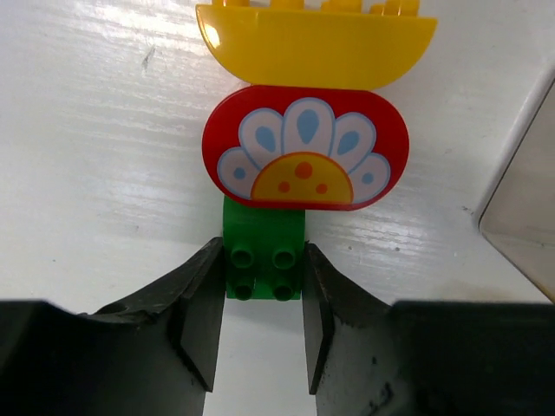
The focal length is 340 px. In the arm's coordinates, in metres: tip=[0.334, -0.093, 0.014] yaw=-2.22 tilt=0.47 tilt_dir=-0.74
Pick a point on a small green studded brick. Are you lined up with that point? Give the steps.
Small green studded brick: pixel (264, 251)
Going straight down, the gripper lands at: (263, 249)
Error right in the image ~ 0.001 m
Error up in the image ~ 0.007 m
Image right, in the arm's axes = (cos(yaw), sin(yaw)) = (cos(-2.22), sin(-2.22)) = (-0.605, -0.797)
Image up, in the arm's axes = (-sin(yaw), cos(yaw)) = (0.797, -0.605)
Move = error right * image right + error up * image up = 0.001 * (-0.605, -0.797) + 0.007 * (0.797, -0.605) = (0.005, -0.005) m
Target = tip + move = (0.334, -0.093) + (0.005, -0.005) = (0.339, -0.098) m
Length of the move = sqrt(0.005**2 + (-0.005)**2) = 0.007 m
Lined up (within 0.02 m)? 0.007 < 0.02, so yes
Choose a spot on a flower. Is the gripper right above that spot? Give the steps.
Flower: pixel (305, 147)
Going straight down, the gripper lands at: (263, 249)
Error right in the image ~ 0.014 m
Error up in the image ~ 0.052 m
Image right, in the arm's axes = (cos(yaw), sin(yaw)) = (cos(-2.22), sin(-2.22)) = (-0.605, -0.797)
Image up, in the arm's axes = (-sin(yaw), cos(yaw)) = (0.797, -0.605)
Move = error right * image right + error up * image up = 0.014 * (-0.605, -0.797) + 0.052 * (0.797, -0.605) = (0.033, -0.043) m
Target = tip + move = (0.334, -0.093) + (0.033, -0.043) = (0.367, -0.136) m
Length of the move = sqrt(0.033**2 + (-0.043)**2) = 0.054 m
Lined up (within 0.02 m)? 0.054 >= 0.02, so no
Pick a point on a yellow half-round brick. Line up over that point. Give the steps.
Yellow half-round brick: pixel (316, 48)
Going straight down, the gripper lands at: (263, 249)
Error right in the image ~ 0.015 m
Error up in the image ~ 0.079 m
Image right, in the arm's axes = (cos(yaw), sin(yaw)) = (cos(-2.22), sin(-2.22)) = (-0.605, -0.797)
Image up, in the arm's axes = (-sin(yaw), cos(yaw)) = (0.797, -0.605)
Move = error right * image right + error up * image up = 0.015 * (-0.605, -0.797) + 0.079 * (0.797, -0.605) = (0.054, -0.060) m
Target = tip + move = (0.334, -0.093) + (0.054, -0.060) = (0.388, -0.153) m
Length of the move = sqrt(0.054**2 + (-0.060)**2) = 0.081 m
Lined up before the move (within 0.02 m)? 0.081 >= 0.02, so no
